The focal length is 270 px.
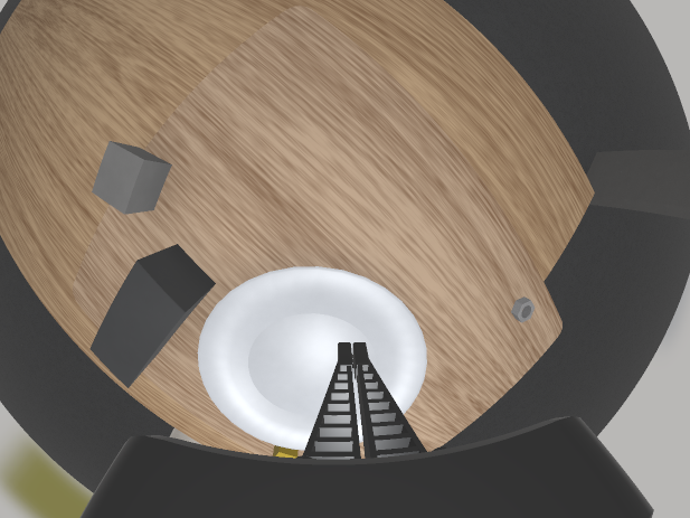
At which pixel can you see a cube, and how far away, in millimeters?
(130, 178), 166 millimeters

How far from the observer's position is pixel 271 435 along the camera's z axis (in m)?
0.270

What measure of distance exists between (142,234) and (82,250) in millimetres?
106

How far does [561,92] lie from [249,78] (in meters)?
1.730

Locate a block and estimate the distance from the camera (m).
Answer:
(149,311), 0.170 m

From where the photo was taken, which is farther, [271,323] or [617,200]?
[617,200]

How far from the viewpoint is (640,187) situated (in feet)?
2.373

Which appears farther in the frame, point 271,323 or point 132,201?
point 271,323

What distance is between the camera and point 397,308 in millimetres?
244

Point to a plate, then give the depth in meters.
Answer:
(294,348), 0.260 meters

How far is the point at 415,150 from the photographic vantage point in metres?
0.232

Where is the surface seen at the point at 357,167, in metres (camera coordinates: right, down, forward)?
(0.011, -0.081, 0.231)

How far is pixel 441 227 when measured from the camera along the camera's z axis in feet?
0.824

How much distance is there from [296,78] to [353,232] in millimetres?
152

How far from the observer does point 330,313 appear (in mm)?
254

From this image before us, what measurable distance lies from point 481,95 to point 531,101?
0.256 ft

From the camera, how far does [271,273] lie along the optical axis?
223 mm

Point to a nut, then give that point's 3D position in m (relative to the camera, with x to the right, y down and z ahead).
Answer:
(527,310), at (0.223, 0.064, 0.279)

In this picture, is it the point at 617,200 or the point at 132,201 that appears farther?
the point at 617,200

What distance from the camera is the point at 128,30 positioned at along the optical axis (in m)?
0.162

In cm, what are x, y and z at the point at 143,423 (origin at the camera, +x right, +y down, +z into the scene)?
(-129.4, 107.5, 120.1)
